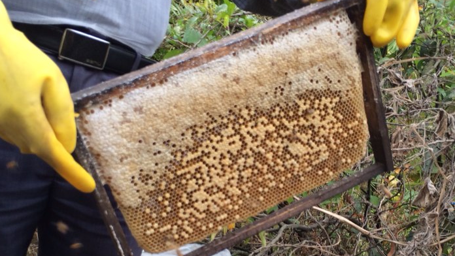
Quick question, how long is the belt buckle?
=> 67 mm
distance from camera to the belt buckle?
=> 1096 mm
